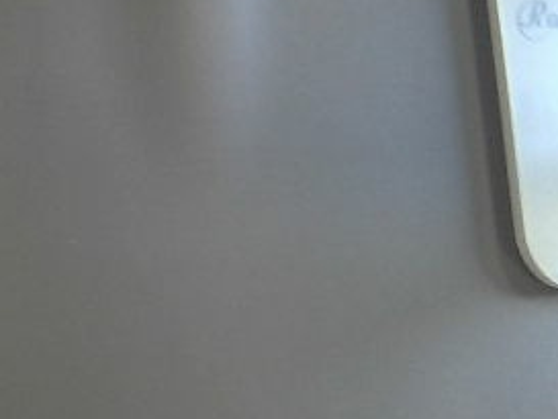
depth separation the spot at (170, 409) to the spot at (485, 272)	13 centimetres
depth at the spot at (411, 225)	55 centimetres
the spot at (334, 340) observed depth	51 centimetres
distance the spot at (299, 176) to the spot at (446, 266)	11 centimetres
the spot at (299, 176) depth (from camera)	52 centimetres
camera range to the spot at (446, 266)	56 centimetres
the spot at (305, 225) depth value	51 centimetres
